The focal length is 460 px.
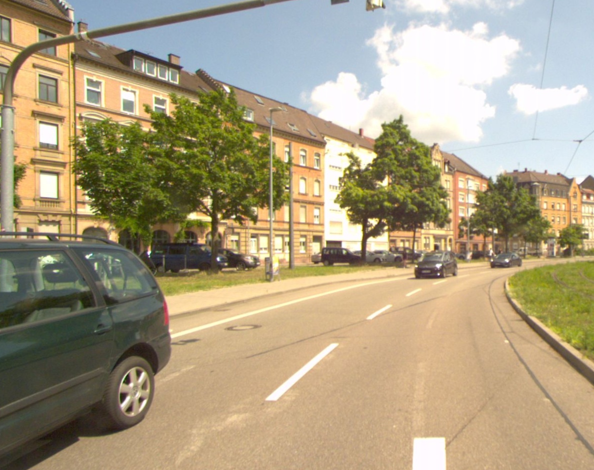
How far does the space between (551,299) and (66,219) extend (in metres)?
35.6

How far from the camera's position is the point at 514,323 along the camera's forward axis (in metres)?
9.19

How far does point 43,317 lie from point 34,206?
36.6 m

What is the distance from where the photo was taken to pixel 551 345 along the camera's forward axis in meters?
6.45

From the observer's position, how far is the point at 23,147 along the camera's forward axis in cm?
3715

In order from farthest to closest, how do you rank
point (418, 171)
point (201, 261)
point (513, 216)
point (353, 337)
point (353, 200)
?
point (513, 216) > point (418, 171) > point (353, 200) > point (201, 261) > point (353, 337)

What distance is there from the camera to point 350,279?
2625 centimetres

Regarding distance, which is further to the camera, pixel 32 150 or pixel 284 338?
pixel 32 150

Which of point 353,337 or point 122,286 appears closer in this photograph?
point 122,286

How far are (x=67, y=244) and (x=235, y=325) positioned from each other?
30.4m

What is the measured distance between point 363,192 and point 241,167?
1034 centimetres

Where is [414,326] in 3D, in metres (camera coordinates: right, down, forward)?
(2.74, 2.08, 10.00)

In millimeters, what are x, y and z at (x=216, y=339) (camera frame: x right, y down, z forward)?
(-1498, 2164, 10020)

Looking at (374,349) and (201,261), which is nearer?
(374,349)

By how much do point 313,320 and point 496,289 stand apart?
9.52 meters

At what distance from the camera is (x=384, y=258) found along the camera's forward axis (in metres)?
43.7

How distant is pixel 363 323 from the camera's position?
10.7m

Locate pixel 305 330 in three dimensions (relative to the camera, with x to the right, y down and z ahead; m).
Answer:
(0.32, 2.12, 10.28)

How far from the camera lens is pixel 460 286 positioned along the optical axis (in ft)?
65.7

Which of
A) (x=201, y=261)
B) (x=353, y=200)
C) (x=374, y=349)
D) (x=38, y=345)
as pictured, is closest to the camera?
(x=38, y=345)

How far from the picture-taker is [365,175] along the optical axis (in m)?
37.1

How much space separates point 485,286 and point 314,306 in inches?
363

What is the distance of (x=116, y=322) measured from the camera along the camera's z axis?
463 cm
